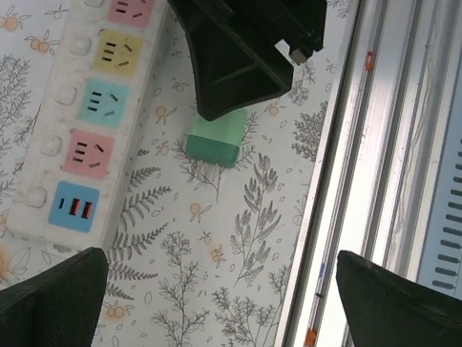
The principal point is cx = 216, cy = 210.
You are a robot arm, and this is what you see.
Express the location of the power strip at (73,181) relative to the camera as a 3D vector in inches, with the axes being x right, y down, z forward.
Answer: (-4.4, -0.9, 11.3)
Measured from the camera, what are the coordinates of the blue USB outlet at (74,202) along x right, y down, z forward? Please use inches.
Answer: (-4.3, -0.2, 11.3)
